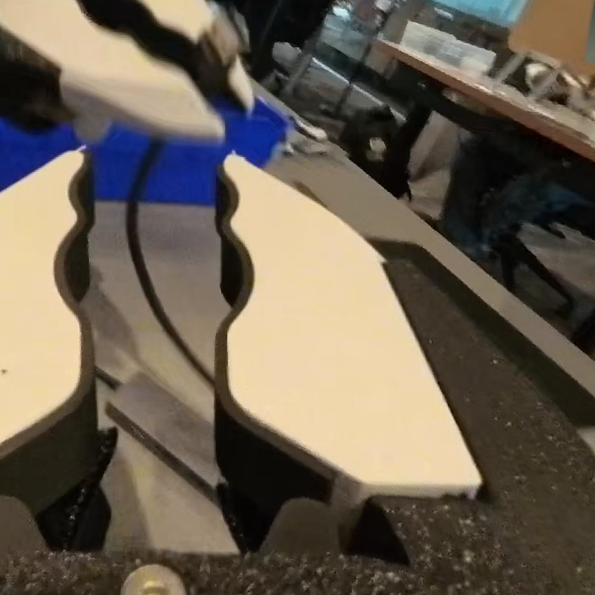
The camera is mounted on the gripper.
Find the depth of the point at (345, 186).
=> It's roughly 78.2 centimeters from the lens.
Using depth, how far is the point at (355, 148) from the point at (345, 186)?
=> About 215.0 centimeters apart.
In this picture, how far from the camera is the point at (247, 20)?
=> Roughly 350.9 centimeters from the viewpoint.
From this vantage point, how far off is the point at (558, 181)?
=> Roughly 187.0 centimeters.
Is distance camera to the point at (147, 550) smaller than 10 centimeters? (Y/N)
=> N.
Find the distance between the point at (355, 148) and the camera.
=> The point at (355, 148) sits about 284.0 centimeters away.
